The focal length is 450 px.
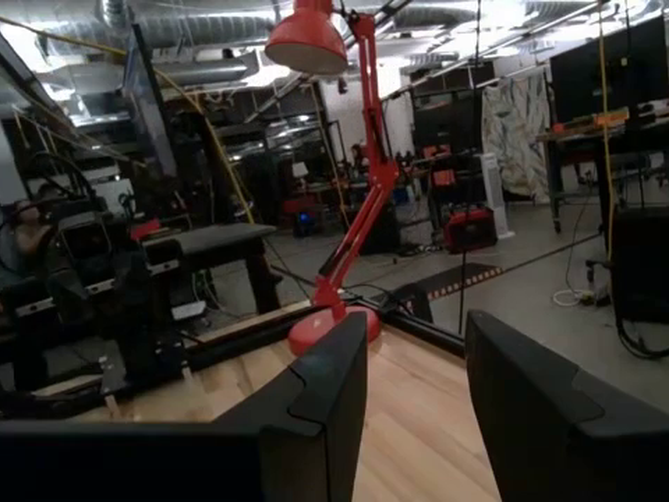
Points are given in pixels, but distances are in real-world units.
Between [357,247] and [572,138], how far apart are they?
2741mm

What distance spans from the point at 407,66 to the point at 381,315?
5.066 meters

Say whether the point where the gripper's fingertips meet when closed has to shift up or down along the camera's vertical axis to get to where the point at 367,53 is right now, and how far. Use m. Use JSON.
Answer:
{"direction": "up", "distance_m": 0.322}

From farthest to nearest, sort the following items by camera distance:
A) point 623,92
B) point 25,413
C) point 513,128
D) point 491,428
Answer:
point 513,128 → point 623,92 → point 25,413 → point 491,428

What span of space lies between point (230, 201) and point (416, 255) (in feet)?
10.442

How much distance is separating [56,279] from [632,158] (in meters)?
3.012

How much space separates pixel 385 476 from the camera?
392mm

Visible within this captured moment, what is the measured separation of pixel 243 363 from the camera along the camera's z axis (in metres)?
0.722

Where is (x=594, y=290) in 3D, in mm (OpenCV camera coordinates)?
(1555, 238, 2575)

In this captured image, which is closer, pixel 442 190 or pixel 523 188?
pixel 442 190

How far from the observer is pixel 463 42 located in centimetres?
526.4

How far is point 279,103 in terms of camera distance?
5323 mm

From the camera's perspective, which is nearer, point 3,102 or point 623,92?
point 623,92

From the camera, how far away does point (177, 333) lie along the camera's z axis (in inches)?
30.15

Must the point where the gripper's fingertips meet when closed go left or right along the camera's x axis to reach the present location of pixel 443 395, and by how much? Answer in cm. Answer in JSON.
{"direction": "right", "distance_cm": 10.1}

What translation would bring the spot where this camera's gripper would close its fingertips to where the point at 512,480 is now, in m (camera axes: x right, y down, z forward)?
(0.010, 0.021, -0.032)

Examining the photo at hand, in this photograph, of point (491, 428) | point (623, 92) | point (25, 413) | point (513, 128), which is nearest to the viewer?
point (491, 428)

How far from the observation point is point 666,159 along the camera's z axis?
2.549m

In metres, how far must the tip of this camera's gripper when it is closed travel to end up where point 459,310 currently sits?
2.890

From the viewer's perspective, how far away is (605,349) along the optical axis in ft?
6.434

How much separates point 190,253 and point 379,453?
0.850 m

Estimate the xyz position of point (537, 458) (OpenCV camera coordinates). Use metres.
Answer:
(0.031, 0.032, 0.066)

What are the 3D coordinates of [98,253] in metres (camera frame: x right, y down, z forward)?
(-0.284, 0.003, 0.573)

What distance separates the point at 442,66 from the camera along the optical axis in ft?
17.127

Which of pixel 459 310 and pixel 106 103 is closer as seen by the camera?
pixel 459 310

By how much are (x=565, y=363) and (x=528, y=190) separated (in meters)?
5.668

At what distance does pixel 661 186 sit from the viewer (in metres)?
2.857
